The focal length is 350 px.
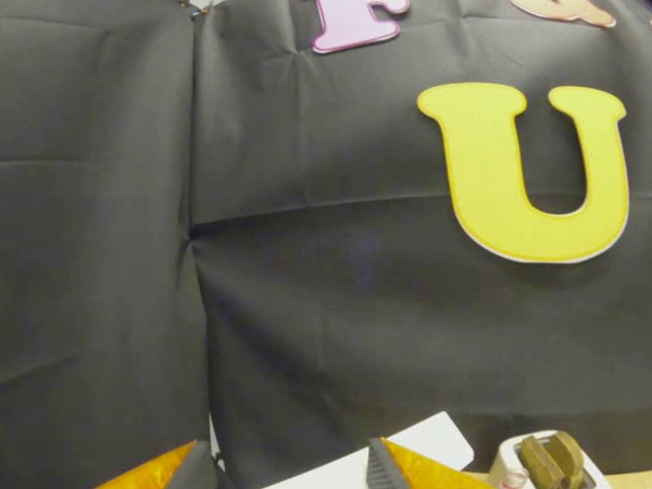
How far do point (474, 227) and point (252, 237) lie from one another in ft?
1.42

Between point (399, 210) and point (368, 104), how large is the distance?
0.778 ft

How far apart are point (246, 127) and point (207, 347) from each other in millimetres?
597

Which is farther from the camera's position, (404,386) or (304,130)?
(304,130)

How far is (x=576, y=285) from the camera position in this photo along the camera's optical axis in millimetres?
465

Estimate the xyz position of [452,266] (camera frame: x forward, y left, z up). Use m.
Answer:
(0.553, -0.212, -0.036)

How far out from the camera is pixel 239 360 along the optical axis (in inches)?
29.00

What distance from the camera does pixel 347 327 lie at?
0.63 meters

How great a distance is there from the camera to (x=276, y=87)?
697 millimetres

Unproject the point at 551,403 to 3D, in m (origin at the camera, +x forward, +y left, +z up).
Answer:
(0.469, -0.423, -0.299)

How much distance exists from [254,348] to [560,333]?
2.034ft

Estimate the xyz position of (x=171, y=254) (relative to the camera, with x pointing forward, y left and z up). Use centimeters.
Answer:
(72.1, 34.5, -1.8)

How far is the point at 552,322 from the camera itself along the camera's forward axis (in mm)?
482

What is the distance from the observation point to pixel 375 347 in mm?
607

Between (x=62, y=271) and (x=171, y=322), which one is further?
(x=171, y=322)

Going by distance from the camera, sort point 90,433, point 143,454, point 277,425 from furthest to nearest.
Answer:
point 277,425 > point 143,454 > point 90,433

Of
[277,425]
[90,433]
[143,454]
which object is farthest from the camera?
[277,425]

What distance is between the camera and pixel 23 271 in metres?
0.43

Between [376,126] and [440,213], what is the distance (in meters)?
0.21

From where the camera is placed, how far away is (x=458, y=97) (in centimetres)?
52.2

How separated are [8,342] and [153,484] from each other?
554 mm

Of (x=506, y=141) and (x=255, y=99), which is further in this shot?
(x=255, y=99)

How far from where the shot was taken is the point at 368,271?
2.006 ft
